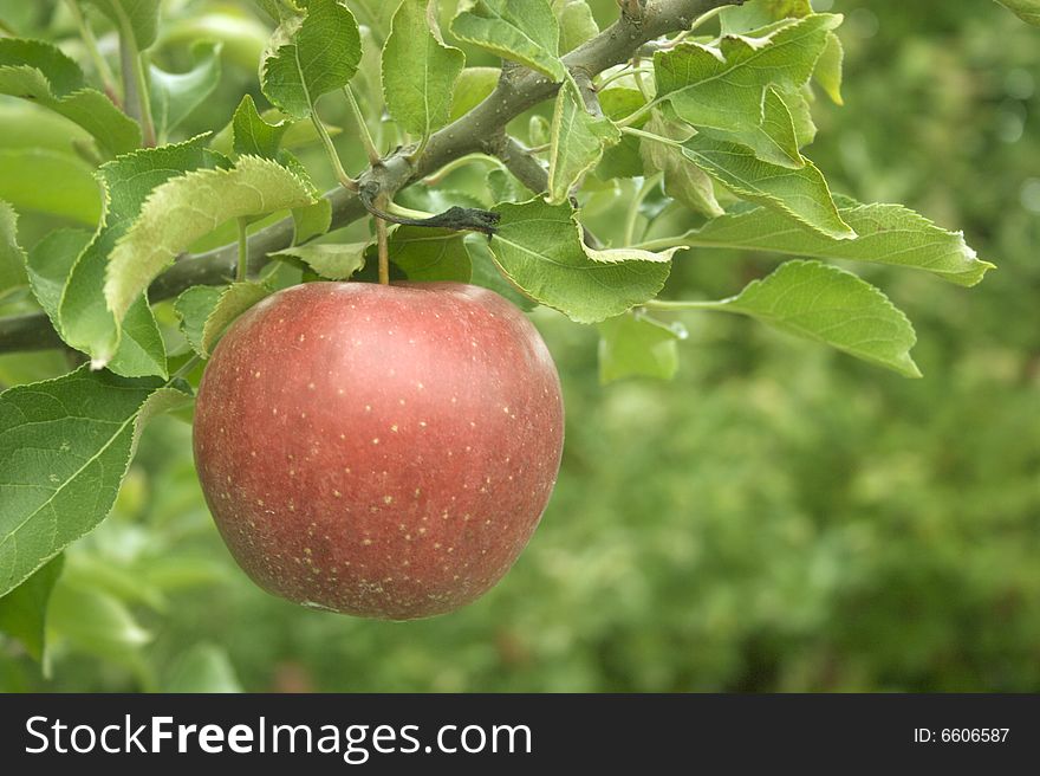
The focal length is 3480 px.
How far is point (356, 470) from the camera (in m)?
0.725
